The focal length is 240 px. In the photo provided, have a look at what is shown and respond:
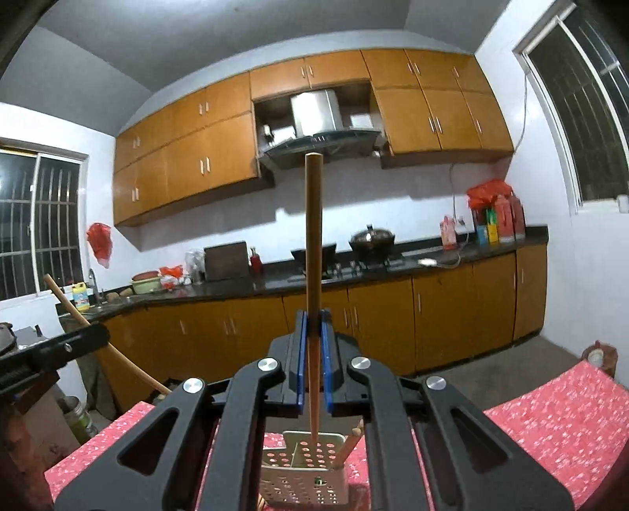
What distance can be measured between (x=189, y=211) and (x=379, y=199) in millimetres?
1693

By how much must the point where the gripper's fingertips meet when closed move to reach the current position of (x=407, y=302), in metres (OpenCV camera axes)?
(0.532, 0.230, 1.169)

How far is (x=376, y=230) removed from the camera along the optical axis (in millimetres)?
1526

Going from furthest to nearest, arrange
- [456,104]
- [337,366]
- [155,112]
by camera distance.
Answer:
1. [155,112]
2. [456,104]
3. [337,366]

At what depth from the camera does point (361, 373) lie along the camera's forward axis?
0.074 metres

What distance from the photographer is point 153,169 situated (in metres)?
1.664

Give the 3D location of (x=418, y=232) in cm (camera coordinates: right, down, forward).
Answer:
(83.4, -18.5, 180.1)

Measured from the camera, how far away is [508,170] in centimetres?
147.0

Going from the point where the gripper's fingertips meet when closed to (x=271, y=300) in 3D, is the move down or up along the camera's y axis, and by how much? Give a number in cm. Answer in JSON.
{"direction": "down", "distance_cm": 22.9}

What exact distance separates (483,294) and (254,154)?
5.804 feet

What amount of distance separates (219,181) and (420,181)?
154.8cm

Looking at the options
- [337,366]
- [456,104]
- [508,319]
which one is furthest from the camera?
[456,104]

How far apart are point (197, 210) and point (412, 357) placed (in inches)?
82.75

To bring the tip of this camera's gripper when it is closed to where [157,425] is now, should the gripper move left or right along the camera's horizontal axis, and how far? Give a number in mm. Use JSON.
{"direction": "left", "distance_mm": 47}

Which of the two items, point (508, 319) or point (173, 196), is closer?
point (508, 319)

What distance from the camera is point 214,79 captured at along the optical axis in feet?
5.713

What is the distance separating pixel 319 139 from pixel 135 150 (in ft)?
5.791

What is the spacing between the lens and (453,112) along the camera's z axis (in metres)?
1.344

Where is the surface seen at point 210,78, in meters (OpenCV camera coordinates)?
(-1.006, -1.723, 1.745)

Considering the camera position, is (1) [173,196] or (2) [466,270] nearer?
(2) [466,270]

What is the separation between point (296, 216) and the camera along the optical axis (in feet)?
6.284

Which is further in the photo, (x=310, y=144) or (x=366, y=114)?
(x=366, y=114)

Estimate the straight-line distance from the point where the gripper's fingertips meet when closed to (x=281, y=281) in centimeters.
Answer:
141.0

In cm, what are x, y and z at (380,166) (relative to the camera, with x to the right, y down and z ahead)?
(53.6, -71.7, 180.7)

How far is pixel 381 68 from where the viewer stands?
54.35 inches

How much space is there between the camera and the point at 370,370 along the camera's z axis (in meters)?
0.075

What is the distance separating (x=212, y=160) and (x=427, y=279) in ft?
5.427
